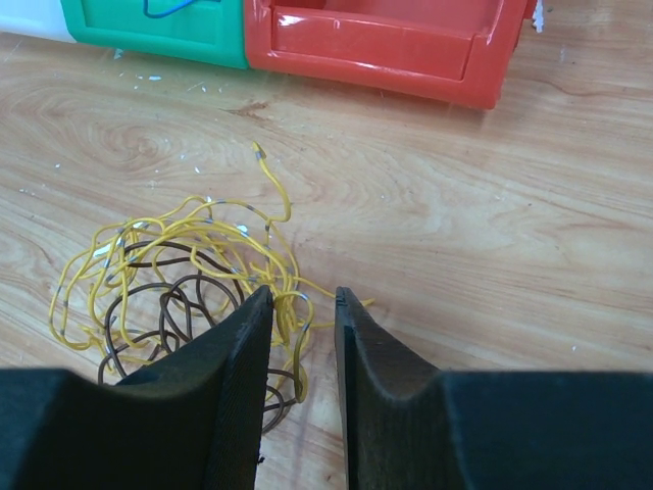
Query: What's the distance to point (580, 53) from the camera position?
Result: 0.210 m
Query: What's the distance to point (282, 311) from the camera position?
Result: 0.188 m
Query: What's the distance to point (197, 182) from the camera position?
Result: 0.233 m
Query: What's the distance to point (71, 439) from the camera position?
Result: 0.035 m
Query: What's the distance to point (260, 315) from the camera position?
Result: 0.117 m
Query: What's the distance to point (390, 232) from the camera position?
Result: 0.199 m
